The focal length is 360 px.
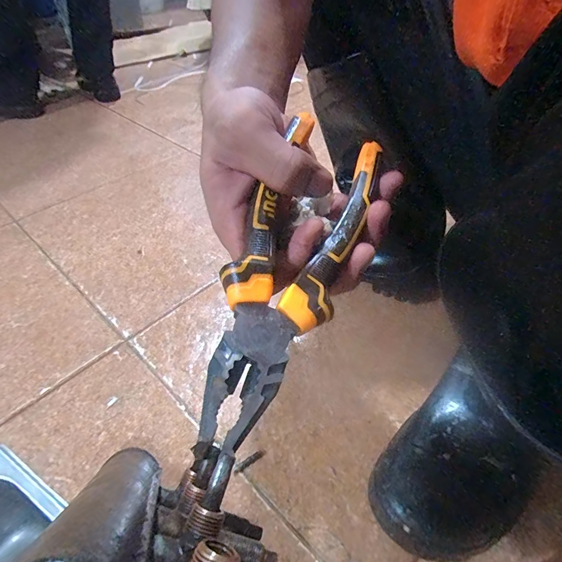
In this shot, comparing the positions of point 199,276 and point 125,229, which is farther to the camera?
point 125,229

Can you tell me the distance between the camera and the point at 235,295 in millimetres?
163

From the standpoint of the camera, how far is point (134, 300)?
0.536m

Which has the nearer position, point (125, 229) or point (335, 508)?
point (335, 508)

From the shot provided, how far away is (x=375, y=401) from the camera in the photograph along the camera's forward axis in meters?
0.427

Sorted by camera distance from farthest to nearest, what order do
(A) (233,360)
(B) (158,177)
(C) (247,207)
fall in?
(B) (158,177), (C) (247,207), (A) (233,360)

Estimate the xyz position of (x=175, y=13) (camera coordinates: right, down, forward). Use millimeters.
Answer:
(-670, -1701, 2285)

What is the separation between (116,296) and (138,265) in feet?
0.232

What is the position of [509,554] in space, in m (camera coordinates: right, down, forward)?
(0.205, 0.245, 0.323)

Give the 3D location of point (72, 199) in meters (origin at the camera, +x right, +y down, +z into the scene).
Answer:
(-0.422, -0.164, 0.727)

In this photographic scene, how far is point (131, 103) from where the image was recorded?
110.9 centimetres

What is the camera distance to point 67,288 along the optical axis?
55.5cm

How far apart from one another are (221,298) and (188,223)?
0.215 meters

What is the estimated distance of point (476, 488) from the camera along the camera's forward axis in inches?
12.64

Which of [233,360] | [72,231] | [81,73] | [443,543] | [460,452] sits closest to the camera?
[233,360]

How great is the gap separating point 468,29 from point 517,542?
0.423 meters

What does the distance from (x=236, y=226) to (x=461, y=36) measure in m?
0.203

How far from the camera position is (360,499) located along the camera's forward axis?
1.159ft

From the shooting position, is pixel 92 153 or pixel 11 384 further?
pixel 92 153

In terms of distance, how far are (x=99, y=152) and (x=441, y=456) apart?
3.095 feet

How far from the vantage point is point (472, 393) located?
356mm

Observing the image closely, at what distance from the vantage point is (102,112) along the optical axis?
3.560 feet

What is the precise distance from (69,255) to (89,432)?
0.330m
